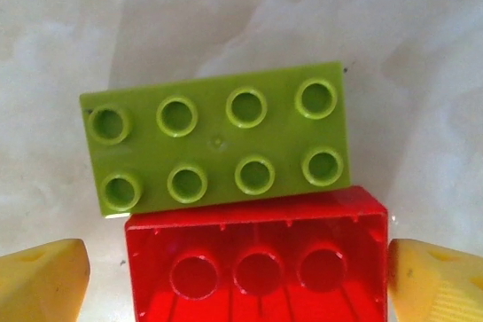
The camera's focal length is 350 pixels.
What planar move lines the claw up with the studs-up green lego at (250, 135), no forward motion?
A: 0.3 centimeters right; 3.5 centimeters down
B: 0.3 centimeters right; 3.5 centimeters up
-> B
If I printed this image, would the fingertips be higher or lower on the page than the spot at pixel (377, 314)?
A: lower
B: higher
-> B
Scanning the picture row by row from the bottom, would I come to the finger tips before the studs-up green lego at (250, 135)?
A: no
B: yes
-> B
